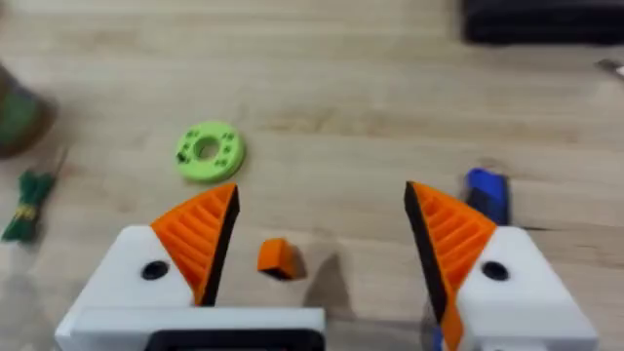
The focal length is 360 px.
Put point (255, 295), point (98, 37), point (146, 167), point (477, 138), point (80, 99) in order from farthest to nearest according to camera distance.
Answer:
point (98, 37) > point (80, 99) > point (146, 167) > point (477, 138) > point (255, 295)

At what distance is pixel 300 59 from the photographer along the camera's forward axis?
53.1 cm

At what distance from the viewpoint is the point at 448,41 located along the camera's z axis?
513 millimetres

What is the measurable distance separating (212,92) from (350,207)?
0.886ft

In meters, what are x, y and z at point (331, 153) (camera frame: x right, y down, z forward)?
(0.020, -0.022, 0.459)

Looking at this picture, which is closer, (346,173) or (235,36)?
(346,173)

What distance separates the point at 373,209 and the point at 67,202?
404 millimetres

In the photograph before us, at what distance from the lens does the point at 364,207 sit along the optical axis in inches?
16.68

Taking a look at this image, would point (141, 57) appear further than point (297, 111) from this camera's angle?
Yes

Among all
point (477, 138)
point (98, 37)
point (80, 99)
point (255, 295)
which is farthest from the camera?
point (98, 37)

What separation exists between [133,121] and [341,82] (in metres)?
0.308

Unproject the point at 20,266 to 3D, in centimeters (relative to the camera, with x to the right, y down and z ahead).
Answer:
(-37.1, 12.1, 44.7)

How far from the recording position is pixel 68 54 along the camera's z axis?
0.597m

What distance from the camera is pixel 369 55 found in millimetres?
520

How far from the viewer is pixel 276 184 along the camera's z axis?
17.71 inches

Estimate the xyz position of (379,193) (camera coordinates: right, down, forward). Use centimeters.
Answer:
(7.6, 2.8, 42.8)

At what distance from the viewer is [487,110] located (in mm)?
458

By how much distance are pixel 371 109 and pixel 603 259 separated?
0.995 feet

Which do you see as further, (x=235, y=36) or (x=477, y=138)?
(x=235, y=36)

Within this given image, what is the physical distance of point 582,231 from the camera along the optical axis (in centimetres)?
38.2

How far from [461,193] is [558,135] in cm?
14.3

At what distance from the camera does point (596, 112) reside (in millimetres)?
438

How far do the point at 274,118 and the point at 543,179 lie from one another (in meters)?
0.340
